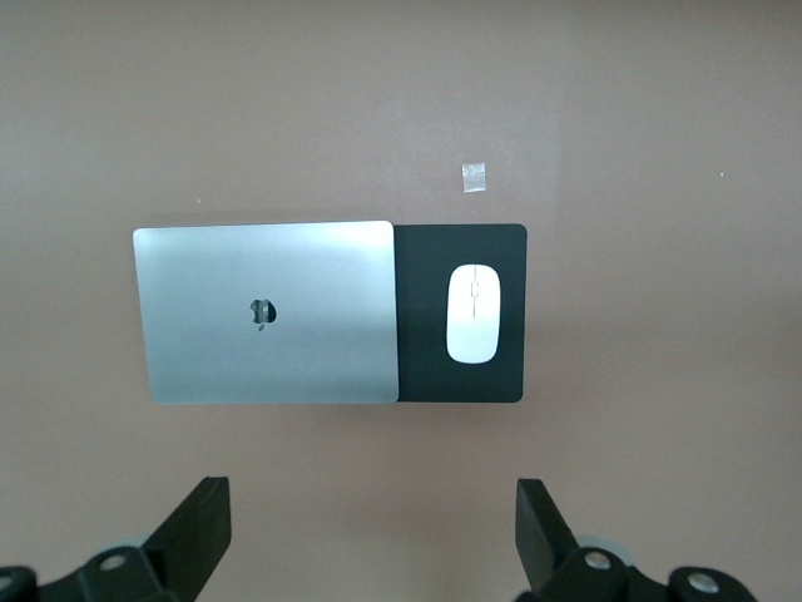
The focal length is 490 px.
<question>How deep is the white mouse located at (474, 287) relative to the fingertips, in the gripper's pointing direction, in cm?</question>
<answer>About 39.2 cm.</answer>
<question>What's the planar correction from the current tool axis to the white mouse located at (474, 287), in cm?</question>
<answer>Shift 8.8 cm right and 4.9 cm up.</answer>
